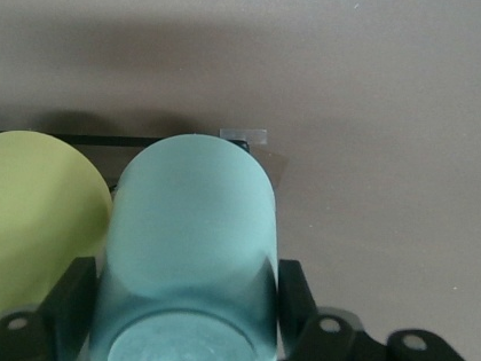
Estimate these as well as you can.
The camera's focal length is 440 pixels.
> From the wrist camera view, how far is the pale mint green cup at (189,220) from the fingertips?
Around 33mm to the pale mint green cup at (189,220).
